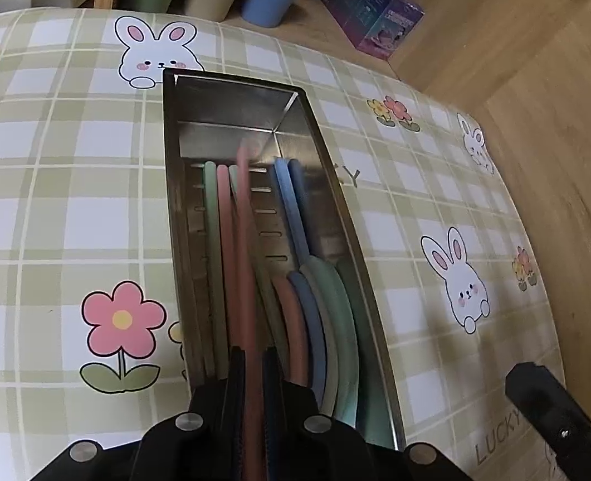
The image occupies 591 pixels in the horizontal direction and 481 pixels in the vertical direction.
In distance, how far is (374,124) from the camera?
0.325 metres

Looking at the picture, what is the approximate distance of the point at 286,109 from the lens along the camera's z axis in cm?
22.8

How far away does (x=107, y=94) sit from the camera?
197 mm

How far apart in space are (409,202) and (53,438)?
0.985 feet

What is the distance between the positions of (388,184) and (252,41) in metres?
0.189

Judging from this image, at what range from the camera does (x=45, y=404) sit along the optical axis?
0.108 metres

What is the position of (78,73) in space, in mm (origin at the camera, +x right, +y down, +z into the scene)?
(-154, -128, 194)

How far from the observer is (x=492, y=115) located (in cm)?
46.1

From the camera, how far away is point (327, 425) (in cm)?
7.2

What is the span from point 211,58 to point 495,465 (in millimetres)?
429

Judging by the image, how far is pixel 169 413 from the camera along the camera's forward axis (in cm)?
13.4

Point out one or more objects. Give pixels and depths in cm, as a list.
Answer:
- metal tray (369, 299): 16.6 cm
- pink chopstick (247, 254): 18.3 cm

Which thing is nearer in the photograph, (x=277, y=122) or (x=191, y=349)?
(x=191, y=349)

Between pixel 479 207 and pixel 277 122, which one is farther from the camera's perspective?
pixel 479 207

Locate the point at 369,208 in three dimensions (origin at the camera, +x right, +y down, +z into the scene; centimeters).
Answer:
(5.7, -2.5, 25.8)

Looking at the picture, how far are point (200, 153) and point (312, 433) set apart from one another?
18.2 centimetres

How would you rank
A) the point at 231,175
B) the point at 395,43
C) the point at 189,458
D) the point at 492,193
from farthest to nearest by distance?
the point at 395,43
the point at 492,193
the point at 231,175
the point at 189,458

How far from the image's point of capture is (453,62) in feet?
1.272
